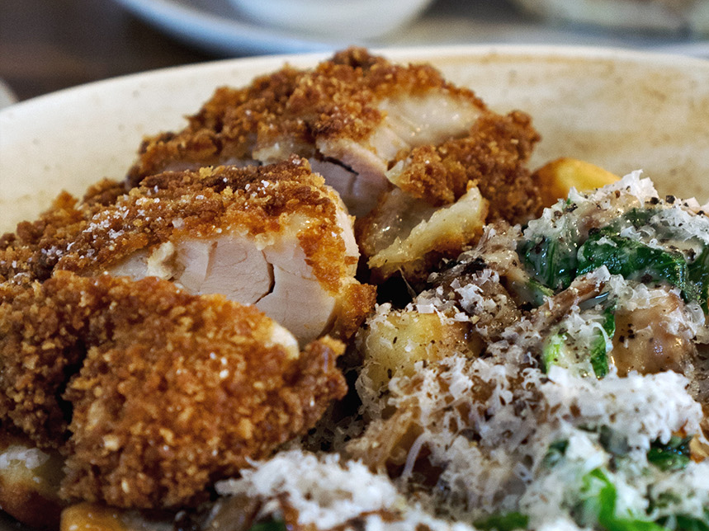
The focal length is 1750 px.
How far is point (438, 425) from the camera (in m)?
0.28
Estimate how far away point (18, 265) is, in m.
0.30
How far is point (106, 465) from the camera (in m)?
0.27
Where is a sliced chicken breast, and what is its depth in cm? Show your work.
Position in the image: (364, 138)
Edges: (148, 141), (527, 152)
Span in the image = sqrt((527 - 148)^2 + (152 - 141)^2) = 379 px
True span: about 7.0 cm
Distance from the camera = focal length * true span / span in the image = 1750 * 7.0 / 379 = 32.3 cm
